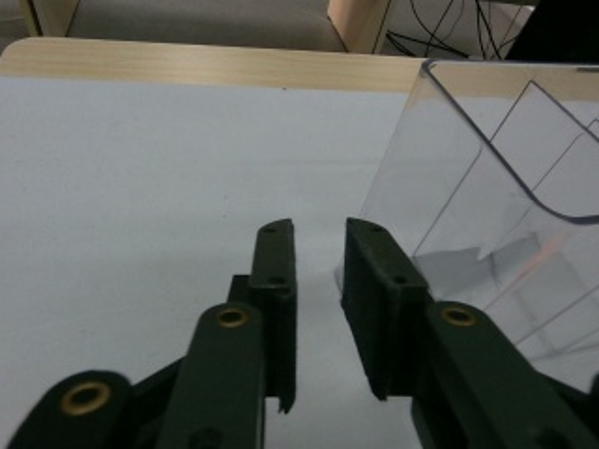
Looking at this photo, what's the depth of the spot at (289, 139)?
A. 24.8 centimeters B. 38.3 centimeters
A.
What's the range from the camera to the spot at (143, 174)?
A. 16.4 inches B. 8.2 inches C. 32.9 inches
B.
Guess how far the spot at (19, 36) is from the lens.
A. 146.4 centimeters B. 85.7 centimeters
A.
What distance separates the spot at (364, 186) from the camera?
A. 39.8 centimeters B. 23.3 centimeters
B.
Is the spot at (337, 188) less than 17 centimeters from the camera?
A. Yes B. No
B.
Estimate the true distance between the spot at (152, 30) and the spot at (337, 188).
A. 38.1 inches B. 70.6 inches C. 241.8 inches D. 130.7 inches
B.
